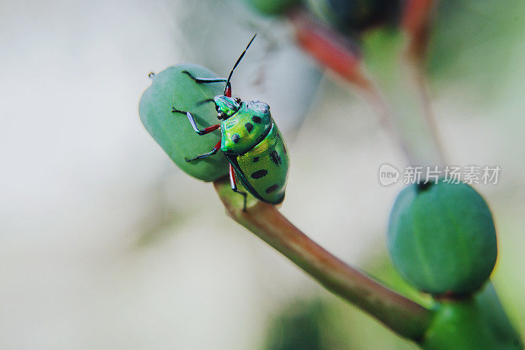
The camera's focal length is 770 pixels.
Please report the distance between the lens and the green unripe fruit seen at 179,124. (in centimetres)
I'd estimate 7.6 centimetres.
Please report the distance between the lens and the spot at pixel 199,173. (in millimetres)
I'd estimate 78 millimetres.
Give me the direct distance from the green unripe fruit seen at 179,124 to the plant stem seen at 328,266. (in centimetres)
approx 2.0 centimetres
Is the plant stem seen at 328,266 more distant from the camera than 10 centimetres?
nope
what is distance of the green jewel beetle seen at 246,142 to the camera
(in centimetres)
Roughly 8.9 centimetres from the viewpoint.
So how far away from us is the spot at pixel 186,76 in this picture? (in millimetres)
The depth is 78 millimetres.
